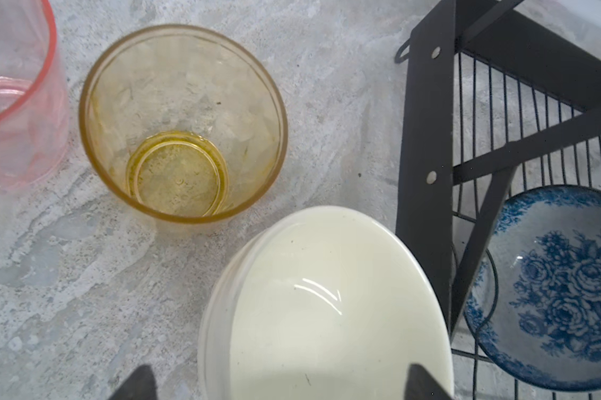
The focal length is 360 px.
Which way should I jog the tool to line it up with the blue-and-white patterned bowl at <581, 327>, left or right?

To line up with the blue-and-white patterned bowl, the gripper must shift right.

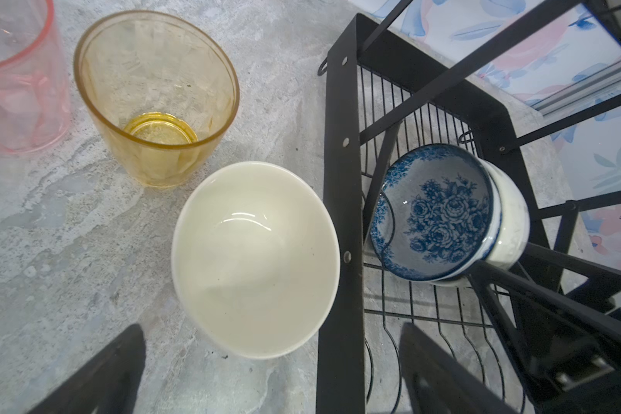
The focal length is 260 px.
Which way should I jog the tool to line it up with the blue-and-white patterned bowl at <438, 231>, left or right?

To line up with the blue-and-white patterned bowl at <438, 231>, the gripper must shift right.

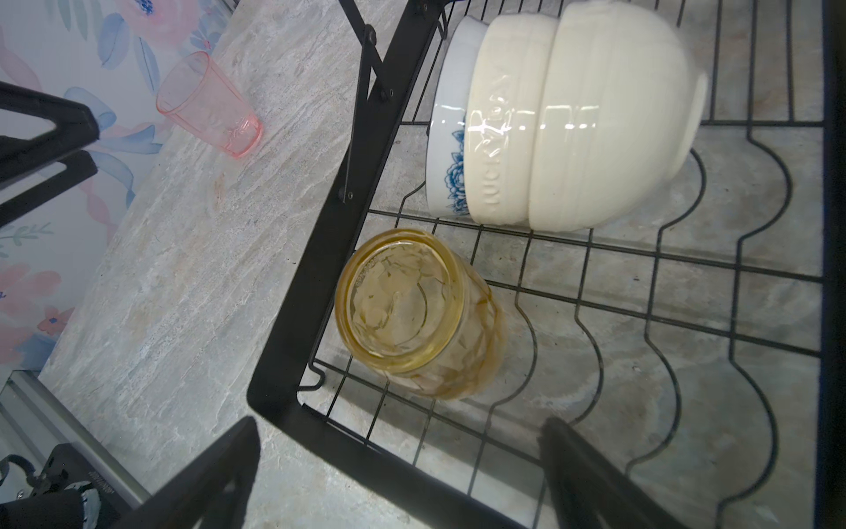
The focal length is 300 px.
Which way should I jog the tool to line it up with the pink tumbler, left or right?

To line up with the pink tumbler, the gripper must shift left.

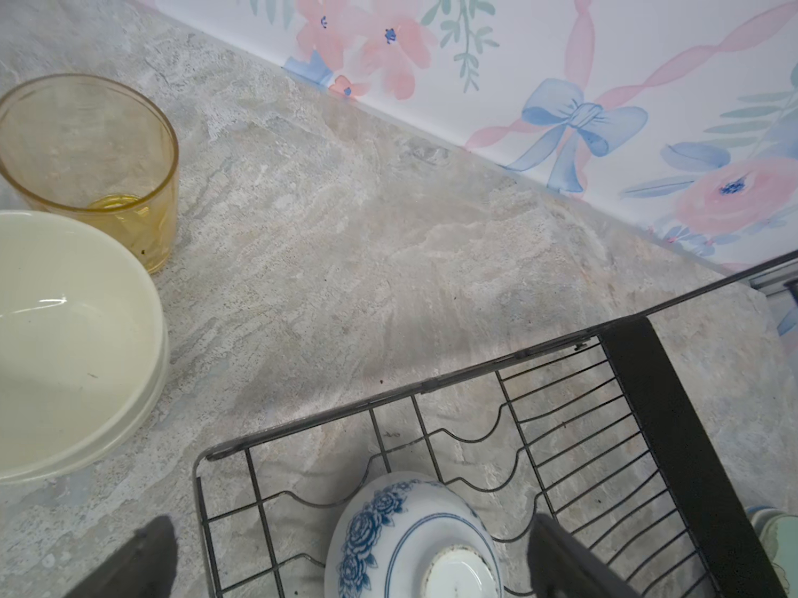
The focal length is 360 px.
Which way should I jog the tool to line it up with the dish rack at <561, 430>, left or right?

To line up with the dish rack at <561, 430>, the gripper must shift right.

